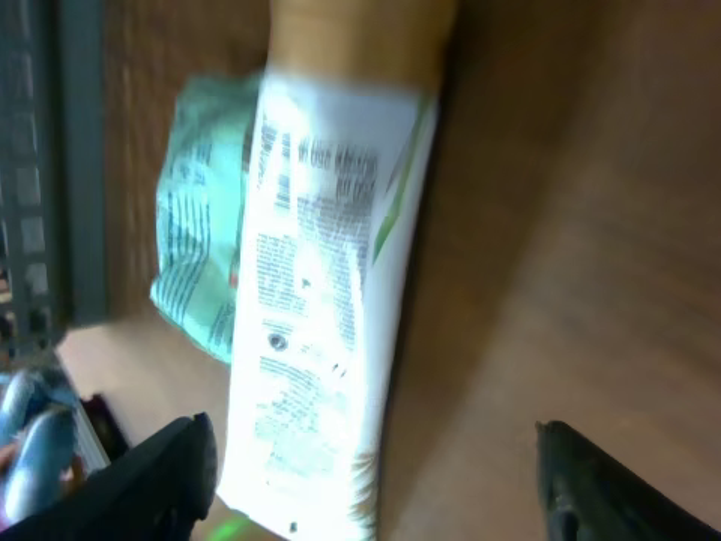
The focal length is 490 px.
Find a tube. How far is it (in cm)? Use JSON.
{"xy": [344, 128], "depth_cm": 12.7}
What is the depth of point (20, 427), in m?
1.72
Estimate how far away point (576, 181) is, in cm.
12.1
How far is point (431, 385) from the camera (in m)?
0.16
